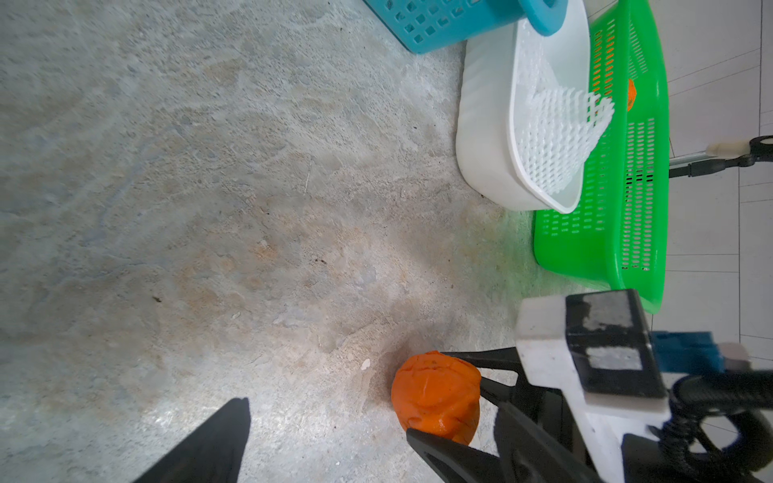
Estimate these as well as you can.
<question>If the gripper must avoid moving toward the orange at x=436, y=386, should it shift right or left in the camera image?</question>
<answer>left</answer>
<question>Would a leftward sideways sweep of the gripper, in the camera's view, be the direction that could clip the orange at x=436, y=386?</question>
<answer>no</answer>
